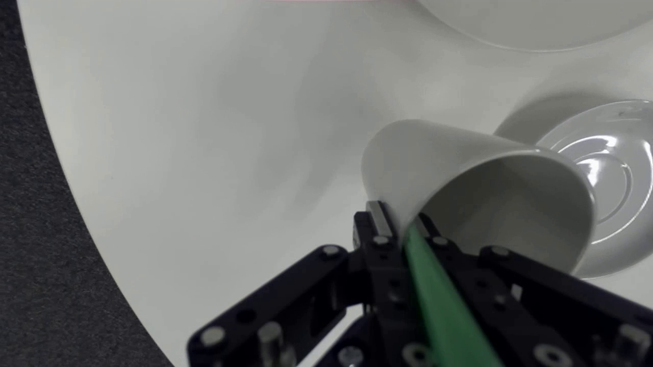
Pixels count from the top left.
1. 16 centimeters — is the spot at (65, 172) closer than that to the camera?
nope
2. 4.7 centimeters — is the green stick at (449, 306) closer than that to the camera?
nope
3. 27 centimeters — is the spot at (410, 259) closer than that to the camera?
yep
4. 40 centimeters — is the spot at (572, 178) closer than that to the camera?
yep
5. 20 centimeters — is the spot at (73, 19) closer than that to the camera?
nope
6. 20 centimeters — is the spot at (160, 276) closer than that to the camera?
nope
